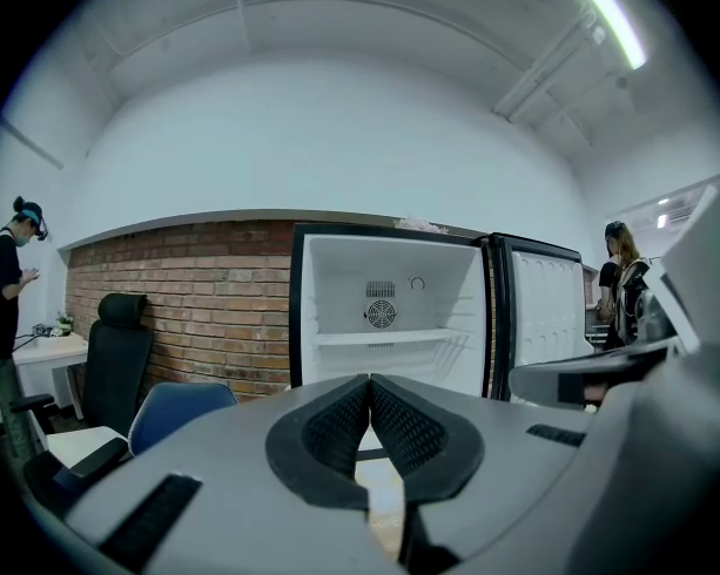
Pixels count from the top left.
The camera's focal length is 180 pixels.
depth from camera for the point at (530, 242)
about 12.4 inches
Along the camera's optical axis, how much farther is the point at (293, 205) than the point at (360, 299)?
about 3.6 inches
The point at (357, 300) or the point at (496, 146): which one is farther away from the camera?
the point at (496, 146)
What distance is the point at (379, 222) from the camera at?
about 28.4 inches
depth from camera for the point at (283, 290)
about 28.0 inches
